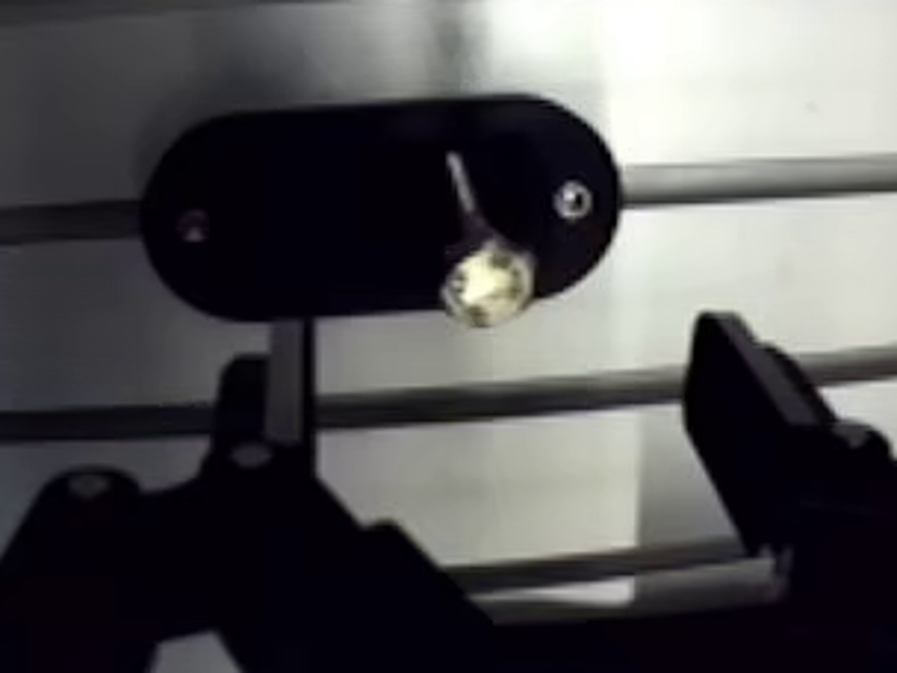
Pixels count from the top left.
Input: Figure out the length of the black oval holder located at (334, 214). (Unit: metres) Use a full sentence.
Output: Judging from the image, the black oval holder located at (334, 214) is about 0.105 metres long.
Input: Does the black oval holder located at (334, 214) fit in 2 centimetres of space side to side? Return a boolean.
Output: False
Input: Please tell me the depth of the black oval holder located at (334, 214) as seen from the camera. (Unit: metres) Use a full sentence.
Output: The depth of the black oval holder located at (334, 214) is 0.242 metres.
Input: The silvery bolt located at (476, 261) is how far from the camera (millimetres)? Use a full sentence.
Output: From the viewpoint of this photo, the silvery bolt located at (476, 261) is 199 millimetres away.
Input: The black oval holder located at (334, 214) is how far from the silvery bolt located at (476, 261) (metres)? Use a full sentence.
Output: From the silvery bolt located at (476, 261) to the black oval holder located at (334, 214) it is 0.050 metres.
